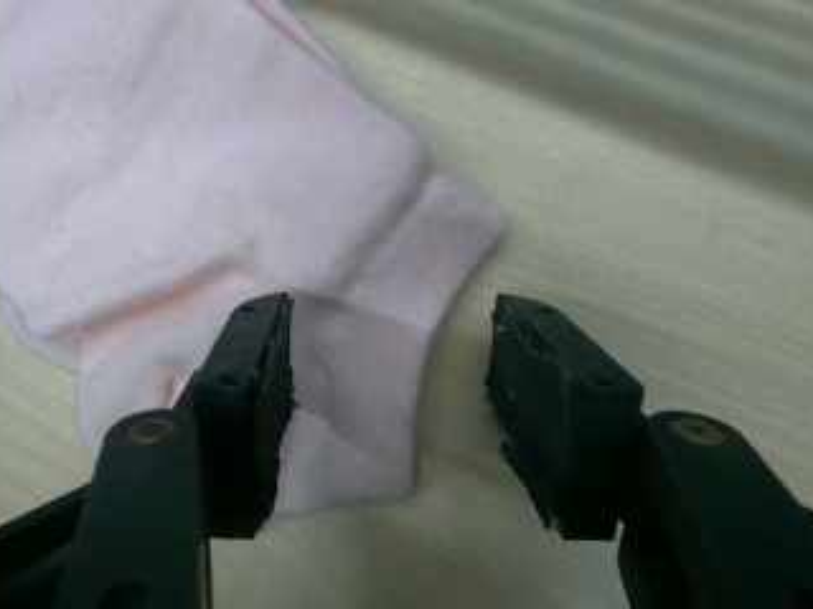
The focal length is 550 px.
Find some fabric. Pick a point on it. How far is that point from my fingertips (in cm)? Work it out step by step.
Where the fingertips would meet: at (388, 336), depth ≈ 11.2 cm
Fabric: at (138, 145), depth ≈ 11.1 cm
Forward = object depth - fingertip depth = 11.1 - 11.2 = -0.1 cm
Right of the fingertips ≈ -5.0 cm
Down from the fingertips ≈ -3.8 cm
Straight-line distance = sqrt(forward^2 + right^2 + down^2) = sqrt((-0.1)^2 + (-5.0)^2 + (-3.8)^2) = 6.3 cm
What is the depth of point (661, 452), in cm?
6.3
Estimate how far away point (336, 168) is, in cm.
11.9
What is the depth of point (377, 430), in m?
0.118
